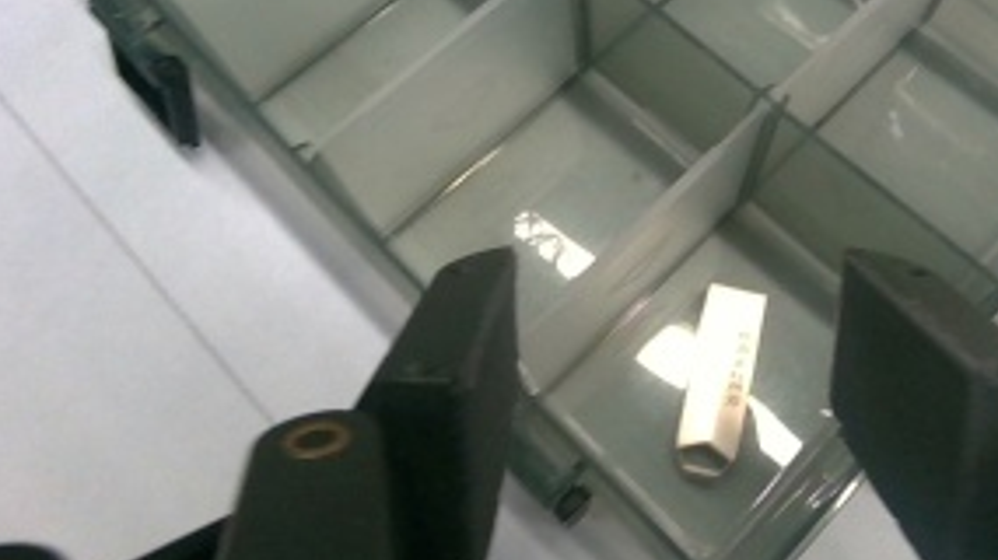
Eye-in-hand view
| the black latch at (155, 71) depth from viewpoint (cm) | 15 |
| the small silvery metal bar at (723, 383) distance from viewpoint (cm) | 15 |
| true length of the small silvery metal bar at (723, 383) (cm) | 4 |
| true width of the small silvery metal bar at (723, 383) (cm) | 1 |
